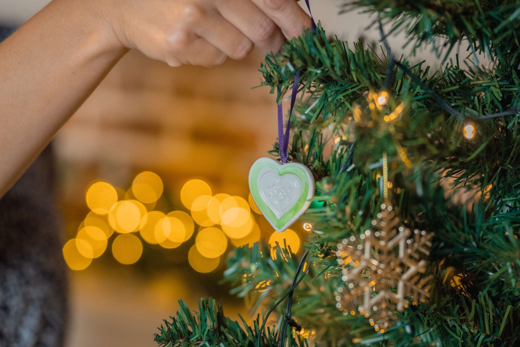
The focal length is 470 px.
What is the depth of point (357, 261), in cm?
26.5
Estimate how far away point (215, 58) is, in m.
0.33
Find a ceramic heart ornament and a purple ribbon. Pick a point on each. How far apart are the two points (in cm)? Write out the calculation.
Ceramic heart ornament: at (280, 190), depth ≈ 34.6 cm
Purple ribbon: at (288, 126), depth ≈ 33.2 cm
Offset in the image plane ≈ 4.6 cm
Depth offset = 34.6 − 33.2 = 1.4 cm
Total distance = √(offset in the image plane² + depth offset²) = √(4.6² + 1.4²) = 4.8 cm
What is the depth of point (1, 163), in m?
0.39
